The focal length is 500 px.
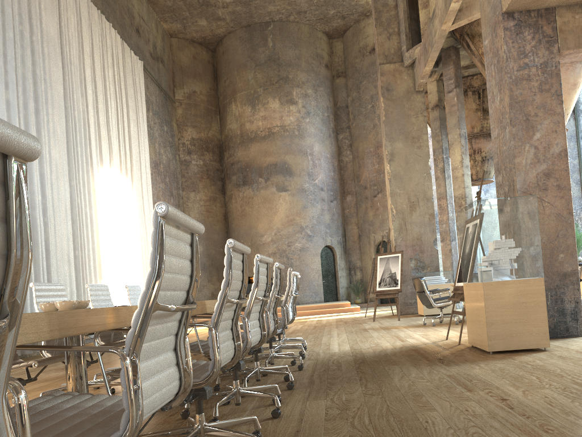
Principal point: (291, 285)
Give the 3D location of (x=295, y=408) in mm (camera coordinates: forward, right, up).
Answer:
(3324, 32, -812)

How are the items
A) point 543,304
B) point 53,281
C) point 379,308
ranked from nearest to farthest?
point 543,304 → point 53,281 → point 379,308

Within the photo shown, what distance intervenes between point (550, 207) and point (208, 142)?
17.3 metres

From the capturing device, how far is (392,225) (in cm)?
1284

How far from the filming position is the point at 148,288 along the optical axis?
1.26 metres

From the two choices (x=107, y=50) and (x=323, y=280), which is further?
(x=323, y=280)

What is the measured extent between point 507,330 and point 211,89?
1948 centimetres

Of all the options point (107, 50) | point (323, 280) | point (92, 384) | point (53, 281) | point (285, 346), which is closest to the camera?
point (92, 384)

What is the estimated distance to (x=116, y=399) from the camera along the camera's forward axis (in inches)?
67.1

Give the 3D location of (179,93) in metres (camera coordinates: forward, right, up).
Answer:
(20.32, -4.54, 7.85)

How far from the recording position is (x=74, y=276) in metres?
10.9

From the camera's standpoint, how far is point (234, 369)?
3.25 meters

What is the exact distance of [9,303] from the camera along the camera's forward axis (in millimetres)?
731

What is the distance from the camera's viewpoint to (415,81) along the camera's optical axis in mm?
12698

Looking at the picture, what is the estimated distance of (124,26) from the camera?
15.4 metres

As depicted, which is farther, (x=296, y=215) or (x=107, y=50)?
(x=296, y=215)

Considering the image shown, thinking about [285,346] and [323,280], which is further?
[323,280]

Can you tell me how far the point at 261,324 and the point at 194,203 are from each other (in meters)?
17.7

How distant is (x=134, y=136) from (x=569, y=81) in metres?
11.4

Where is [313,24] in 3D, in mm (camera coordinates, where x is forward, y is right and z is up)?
(20215, 909, 10566)

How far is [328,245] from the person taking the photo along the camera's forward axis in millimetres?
20204

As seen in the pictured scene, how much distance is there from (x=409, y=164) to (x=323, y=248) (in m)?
7.76

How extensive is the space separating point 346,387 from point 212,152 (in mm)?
18793
